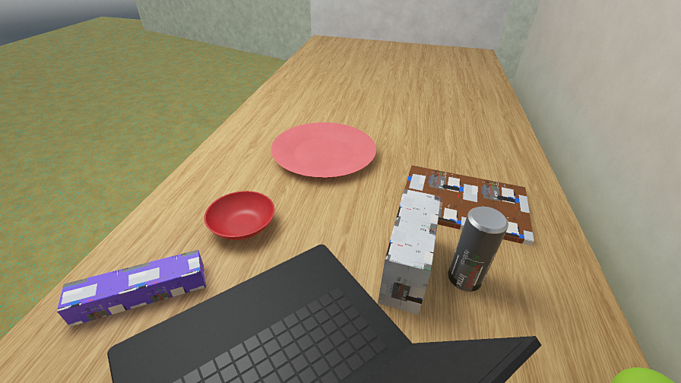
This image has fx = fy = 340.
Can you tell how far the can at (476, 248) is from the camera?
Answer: About 18.5 in.
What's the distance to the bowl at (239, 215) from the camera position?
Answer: About 25.5 in.
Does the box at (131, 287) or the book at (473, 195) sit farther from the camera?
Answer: The book.
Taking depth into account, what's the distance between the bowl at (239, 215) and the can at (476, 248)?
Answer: About 16.4 in.
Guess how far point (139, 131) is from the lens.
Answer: About 95.5 in.
